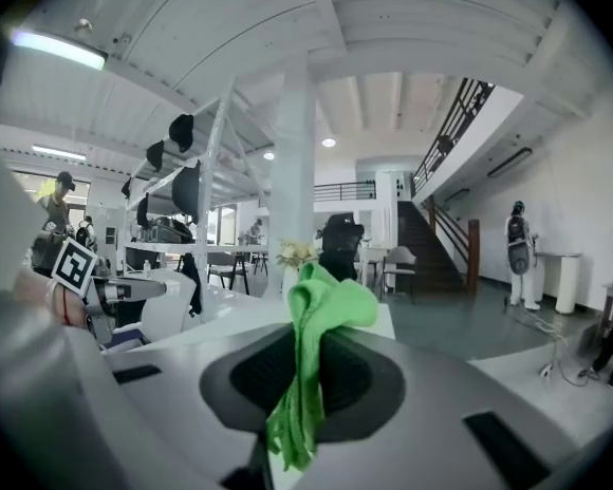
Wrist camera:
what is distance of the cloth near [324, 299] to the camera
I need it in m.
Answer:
Around 0.103 m.
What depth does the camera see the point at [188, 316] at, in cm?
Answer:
That's 58.7 cm.
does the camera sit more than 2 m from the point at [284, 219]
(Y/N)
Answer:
N.
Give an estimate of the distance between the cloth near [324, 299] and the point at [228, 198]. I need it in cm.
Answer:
About 144.3 cm, straight-line.
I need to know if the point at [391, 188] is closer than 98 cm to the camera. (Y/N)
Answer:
N.
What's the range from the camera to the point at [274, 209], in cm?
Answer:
About 97.5 cm.
